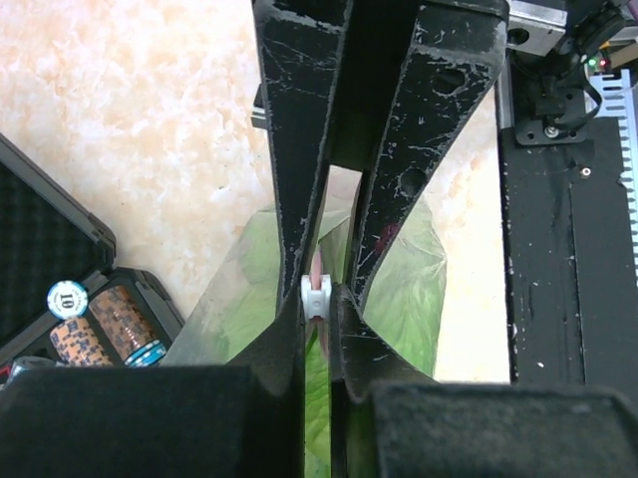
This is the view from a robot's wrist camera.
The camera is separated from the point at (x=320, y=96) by 10.9 cm.
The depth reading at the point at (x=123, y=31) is 54.5 cm.
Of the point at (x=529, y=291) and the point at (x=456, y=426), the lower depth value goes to the point at (x=456, y=426).
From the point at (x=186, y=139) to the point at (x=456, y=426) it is 52.2 cm.
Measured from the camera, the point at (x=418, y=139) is 11.4 cm away.
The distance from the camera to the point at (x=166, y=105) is 52.0 cm.
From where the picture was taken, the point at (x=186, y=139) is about 50.9 cm away.
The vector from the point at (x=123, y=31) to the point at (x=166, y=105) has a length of 12.5 cm.
